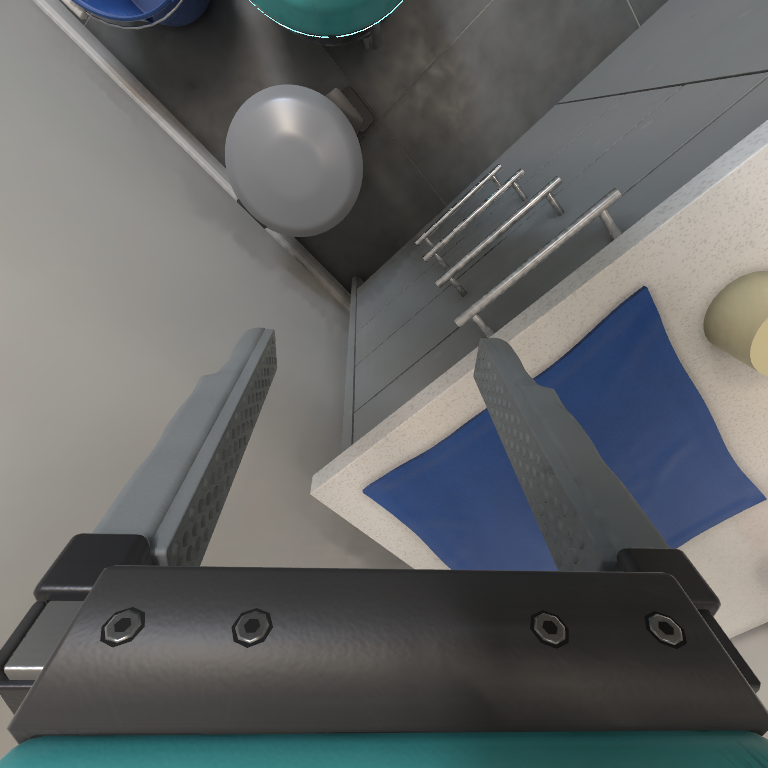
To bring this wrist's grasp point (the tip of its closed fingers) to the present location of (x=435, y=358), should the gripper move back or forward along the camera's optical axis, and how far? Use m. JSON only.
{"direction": "forward", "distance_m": 0.393}

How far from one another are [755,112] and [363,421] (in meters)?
0.523

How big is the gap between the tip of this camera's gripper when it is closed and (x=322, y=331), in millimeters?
806

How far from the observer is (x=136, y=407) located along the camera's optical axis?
0.426 meters

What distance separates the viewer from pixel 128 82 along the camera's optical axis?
3.147 feet

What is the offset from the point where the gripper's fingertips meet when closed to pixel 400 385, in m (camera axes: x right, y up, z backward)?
(0.024, -0.014, -0.413)

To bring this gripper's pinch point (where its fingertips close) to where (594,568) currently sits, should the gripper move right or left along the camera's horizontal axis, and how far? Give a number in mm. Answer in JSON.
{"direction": "right", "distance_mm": 42}

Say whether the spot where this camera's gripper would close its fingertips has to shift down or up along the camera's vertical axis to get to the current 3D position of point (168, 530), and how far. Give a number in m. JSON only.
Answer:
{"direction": "down", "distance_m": 0.038}

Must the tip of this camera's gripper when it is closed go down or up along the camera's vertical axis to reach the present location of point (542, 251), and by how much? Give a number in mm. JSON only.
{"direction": "up", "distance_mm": 124}

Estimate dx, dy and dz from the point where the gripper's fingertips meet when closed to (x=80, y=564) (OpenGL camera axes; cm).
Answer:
(-4.4, -4.0, 10.0)

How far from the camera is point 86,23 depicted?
96.8cm

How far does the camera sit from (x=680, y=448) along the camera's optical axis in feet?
1.484

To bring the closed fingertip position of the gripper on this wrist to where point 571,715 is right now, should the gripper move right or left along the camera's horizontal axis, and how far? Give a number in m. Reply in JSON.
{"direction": "right", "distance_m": 0.023}

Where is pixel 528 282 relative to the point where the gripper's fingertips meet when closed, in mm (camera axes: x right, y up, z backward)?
(173, 108, -352)

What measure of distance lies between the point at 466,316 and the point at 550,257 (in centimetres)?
13.8

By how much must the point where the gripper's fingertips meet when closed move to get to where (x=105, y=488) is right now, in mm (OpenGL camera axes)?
(-219, -95, -182)

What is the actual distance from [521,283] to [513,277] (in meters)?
0.075

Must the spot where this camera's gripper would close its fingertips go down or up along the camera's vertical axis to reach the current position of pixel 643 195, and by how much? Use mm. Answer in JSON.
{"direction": "up", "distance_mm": 189}

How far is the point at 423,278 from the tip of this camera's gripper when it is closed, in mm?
669

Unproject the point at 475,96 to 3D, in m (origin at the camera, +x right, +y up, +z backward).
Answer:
(0.222, 0.698, -1.067)
